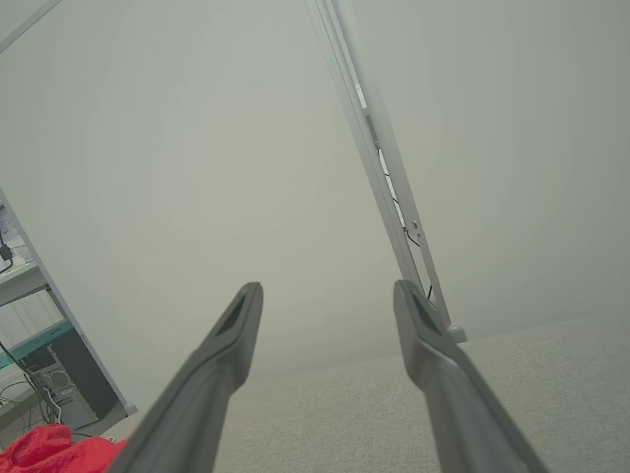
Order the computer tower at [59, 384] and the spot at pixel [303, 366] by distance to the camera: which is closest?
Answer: the spot at pixel [303, 366]
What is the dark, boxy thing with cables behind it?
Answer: It looks like a computer tower.
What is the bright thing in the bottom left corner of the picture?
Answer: It is a piece of crumpled red fabric.
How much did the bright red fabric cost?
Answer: Can't tell from the photo.
